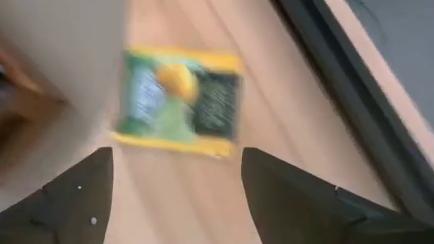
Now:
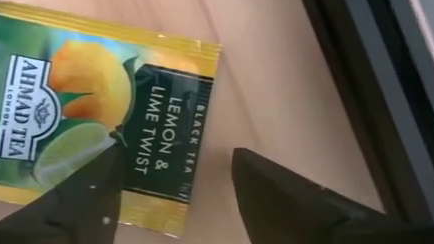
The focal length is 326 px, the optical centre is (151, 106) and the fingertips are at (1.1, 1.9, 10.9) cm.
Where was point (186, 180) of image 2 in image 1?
[230, 130]
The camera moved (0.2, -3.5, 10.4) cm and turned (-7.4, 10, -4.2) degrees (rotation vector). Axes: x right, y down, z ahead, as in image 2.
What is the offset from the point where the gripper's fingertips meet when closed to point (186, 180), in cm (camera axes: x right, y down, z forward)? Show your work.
In image 1: (230, 130)
Lens distortion: small
With the camera's turn undone = (230, 130) rotated by (7.4, -10, 4.2) degrees = (171, 91)
Disparity in y = 91 - 180 = -89 px
Pixels from centre = 91 - 106 = -15 px
Depth = (focal length * move down - pixels from centre * move ahead) / disparity = (326 * (-3.5) - (-15) * 10.4) / (-89) = (-1141 - (-156)) / (-89) = -985 / (-89) = 11.1 cm
Right of the camera = (x - centre x) * depth / focal length = (186 - 151) * 11.1 / 326 = 1.2 cm
Down from the camera = (y - centre y) * depth / focal length = (180 - 106) * 11.1 / 326 = 2.5 cm
Offset = (right, down, depth) - fingertips = (1.2, 2.5, 11.1) - (1.1, 1.9, 10.9) = (0.1, 0.6, 0.2) cm
Is that point where the fingertips would close? yes
